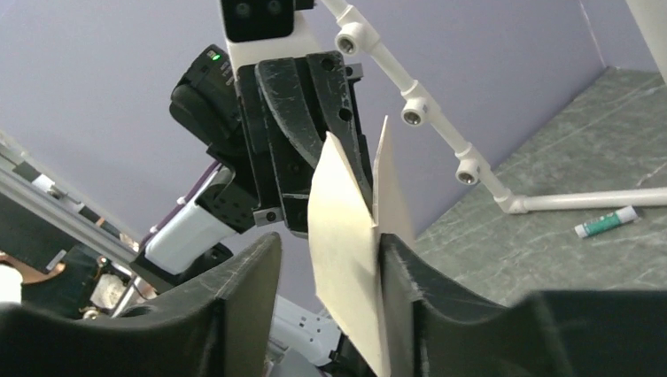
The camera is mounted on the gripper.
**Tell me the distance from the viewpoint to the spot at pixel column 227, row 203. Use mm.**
362 millimetres

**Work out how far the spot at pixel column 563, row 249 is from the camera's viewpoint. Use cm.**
59.7 centimetres

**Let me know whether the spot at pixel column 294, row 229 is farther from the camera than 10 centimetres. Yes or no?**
Yes

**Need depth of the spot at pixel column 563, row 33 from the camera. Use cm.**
78.8 centimetres

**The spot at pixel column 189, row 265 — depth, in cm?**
51.6 centimetres

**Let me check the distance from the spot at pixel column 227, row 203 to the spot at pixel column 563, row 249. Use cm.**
52.9 centimetres

